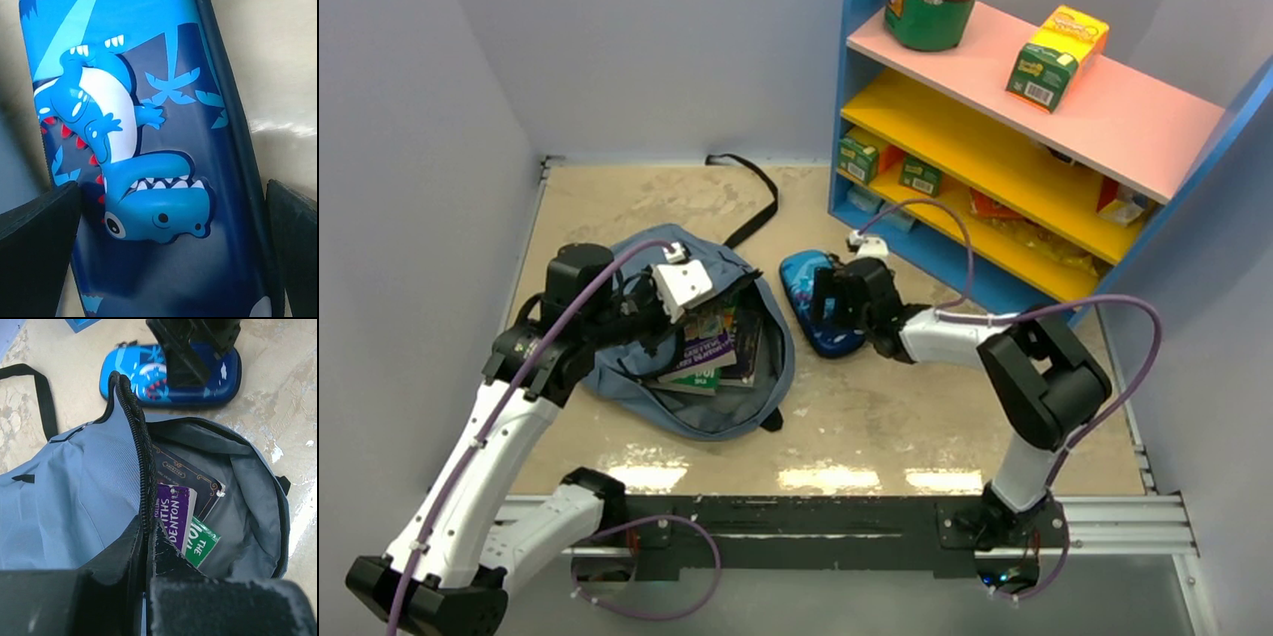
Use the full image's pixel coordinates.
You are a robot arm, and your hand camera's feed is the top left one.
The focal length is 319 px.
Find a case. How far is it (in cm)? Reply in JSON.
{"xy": [144, 136], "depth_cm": 13.7}
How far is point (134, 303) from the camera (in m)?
0.142
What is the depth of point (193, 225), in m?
0.130
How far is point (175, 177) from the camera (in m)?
0.132
